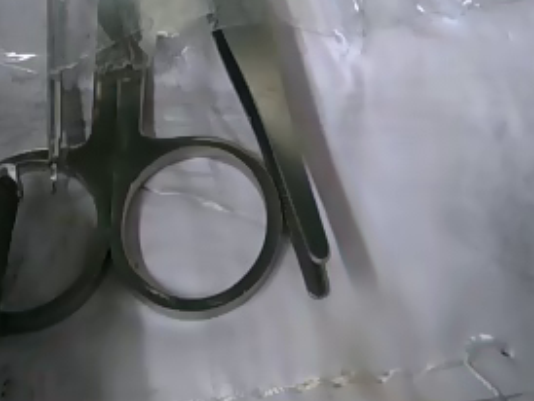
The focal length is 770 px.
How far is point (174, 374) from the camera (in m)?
0.088
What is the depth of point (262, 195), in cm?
10.1
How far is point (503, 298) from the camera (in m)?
0.093
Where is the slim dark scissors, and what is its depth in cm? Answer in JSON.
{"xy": [117, 158], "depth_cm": 10.5}
